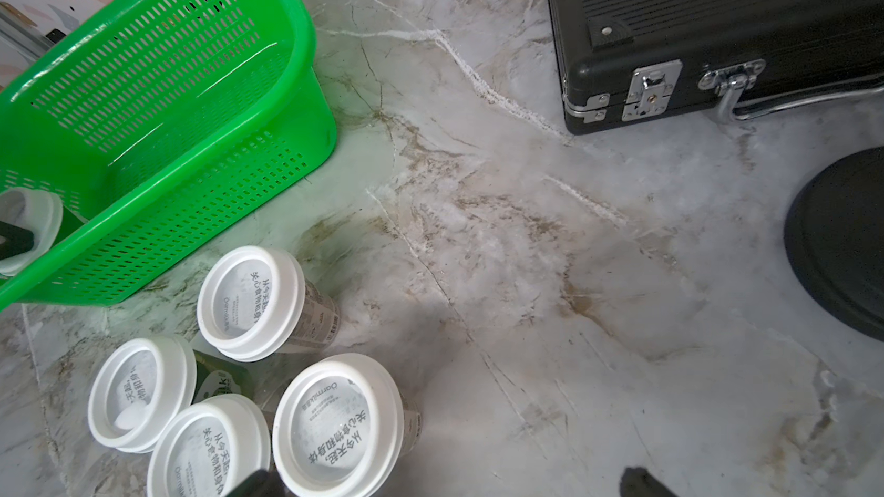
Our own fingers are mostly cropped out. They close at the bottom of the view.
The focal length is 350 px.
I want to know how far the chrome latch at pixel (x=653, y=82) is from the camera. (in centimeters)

Depth: 22.5 cm.

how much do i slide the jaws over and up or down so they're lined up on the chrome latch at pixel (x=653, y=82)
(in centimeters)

The move is 12.7 cm to the right and 9.5 cm up.

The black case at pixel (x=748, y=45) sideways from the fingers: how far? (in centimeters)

17.2 cm to the right, roughly.

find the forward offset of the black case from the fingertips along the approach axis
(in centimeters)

18.2 cm or so.

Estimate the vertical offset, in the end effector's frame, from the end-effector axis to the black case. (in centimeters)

You need 11.3 cm up.

